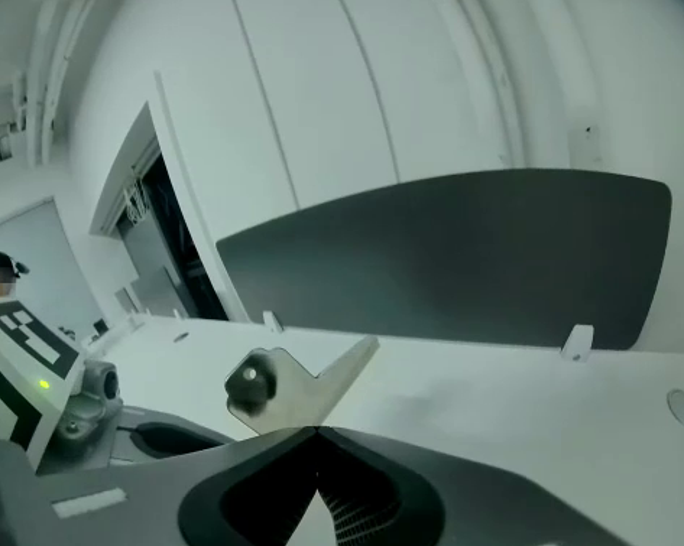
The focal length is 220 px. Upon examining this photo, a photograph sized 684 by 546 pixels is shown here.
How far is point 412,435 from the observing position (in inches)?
8.06

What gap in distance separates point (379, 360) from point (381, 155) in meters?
0.45

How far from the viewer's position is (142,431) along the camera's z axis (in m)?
0.08

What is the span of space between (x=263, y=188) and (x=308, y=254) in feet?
1.34

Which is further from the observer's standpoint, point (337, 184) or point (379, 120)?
point (337, 184)

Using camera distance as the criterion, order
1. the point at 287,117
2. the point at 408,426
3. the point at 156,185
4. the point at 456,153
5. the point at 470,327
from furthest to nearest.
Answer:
the point at 156,185, the point at 287,117, the point at 456,153, the point at 470,327, the point at 408,426

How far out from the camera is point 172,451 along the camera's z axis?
0.294 ft

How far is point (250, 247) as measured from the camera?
43.4 cm

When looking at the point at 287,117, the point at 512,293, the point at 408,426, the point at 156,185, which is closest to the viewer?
the point at 408,426

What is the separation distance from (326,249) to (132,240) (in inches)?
106.08

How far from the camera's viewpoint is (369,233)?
314mm

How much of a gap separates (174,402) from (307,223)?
0.48 meters

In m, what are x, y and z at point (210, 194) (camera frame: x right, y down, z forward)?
(-0.497, -0.322, 0.754)

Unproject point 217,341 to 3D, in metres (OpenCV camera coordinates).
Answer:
(-0.363, 0.193, 0.554)

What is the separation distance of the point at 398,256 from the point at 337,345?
8.07 inches

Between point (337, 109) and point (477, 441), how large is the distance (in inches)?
26.68

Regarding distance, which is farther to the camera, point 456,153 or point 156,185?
point 156,185

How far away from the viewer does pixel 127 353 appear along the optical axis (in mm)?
696

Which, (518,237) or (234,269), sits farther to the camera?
(234,269)

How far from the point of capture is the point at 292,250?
389 mm

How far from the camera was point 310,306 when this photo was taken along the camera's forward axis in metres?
0.43

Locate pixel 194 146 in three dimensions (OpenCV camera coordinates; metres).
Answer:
(-0.543, -0.509, 0.693)

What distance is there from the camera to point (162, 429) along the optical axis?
0.09 metres
